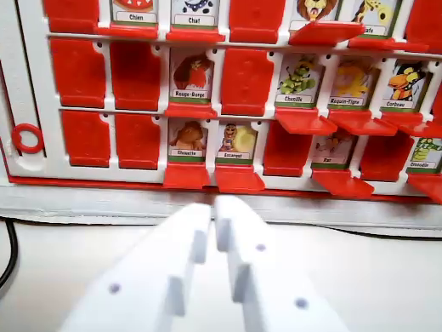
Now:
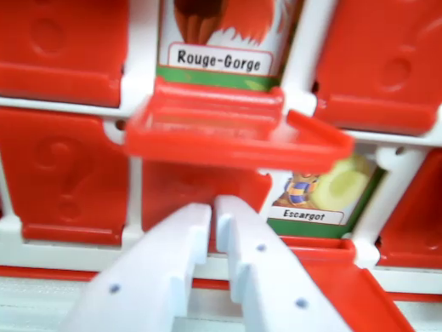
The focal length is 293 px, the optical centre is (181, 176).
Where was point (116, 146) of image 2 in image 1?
[155, 125]
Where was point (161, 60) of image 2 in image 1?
[170, 95]
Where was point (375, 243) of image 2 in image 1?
[261, 164]
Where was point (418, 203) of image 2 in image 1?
[272, 144]
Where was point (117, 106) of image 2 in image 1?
[156, 110]
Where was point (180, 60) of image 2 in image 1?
[177, 94]
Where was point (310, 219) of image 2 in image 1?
[236, 157]
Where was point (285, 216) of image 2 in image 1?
[225, 156]
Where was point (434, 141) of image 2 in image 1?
[267, 117]
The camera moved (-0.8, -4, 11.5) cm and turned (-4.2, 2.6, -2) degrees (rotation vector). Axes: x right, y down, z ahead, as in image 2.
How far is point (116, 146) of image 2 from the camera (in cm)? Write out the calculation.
Match in image 1: (155, 125)
Lens distortion: small
Without the rotation = (155, 125) rotated by (4.2, -2.6, 2) degrees = (143, 101)
Shift in y = 101 − 146 = -45 px
Pixels from centre = 101 − 176 = -75 px
Depth = (focal length × move down − pixels from centre × move ahead) ÷ shift = (293 × (-4) − (-75) × 11.5) ÷ (-45) = (-1172 − (-862.5)) ÷ (-45) = -309.5 ÷ (-45) = 6.9 cm
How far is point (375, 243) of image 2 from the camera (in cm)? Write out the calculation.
Match in image 1: (261, 164)
Lens distortion: small
Without the rotation = (261, 164) rotated by (4.2, -2.6, 2) degrees = (248, 145)
Shift in x = 248 − 375 = -127 px
Pixels from centre = 248 − 181 = 67 px
Depth = (focal length × move right − pixels from centre × move ahead) ÷ shift = (293 × (-0.8) − 67 × 11.5) ÷ (-127) = (-234.4 − 770.5) ÷ (-127) = -1004.9 ÷ (-127) = 7.9 cm
